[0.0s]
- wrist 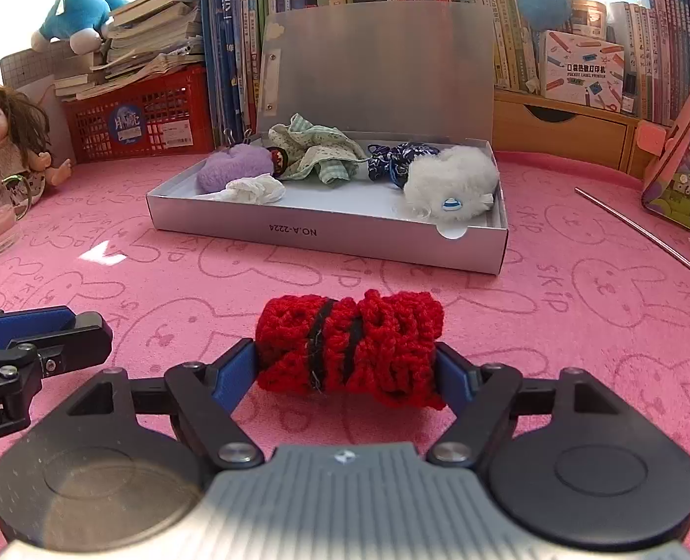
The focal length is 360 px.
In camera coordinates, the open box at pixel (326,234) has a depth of 0.251 m.
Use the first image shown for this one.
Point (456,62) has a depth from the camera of 0.373 m.
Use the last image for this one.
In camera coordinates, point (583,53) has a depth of 0.327 m.
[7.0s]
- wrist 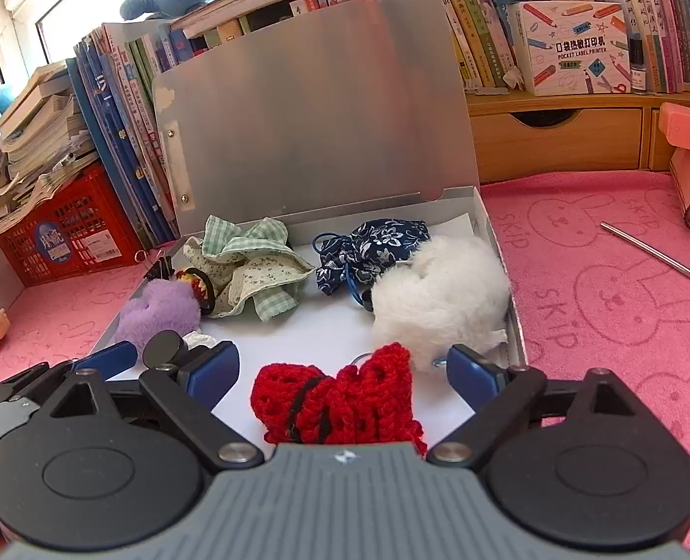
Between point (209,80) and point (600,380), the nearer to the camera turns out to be point (600,380).
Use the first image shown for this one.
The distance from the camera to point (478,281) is 0.230 m.
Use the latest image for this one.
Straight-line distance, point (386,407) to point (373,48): 0.283 m.
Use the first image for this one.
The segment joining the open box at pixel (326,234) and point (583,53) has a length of 0.416 m.
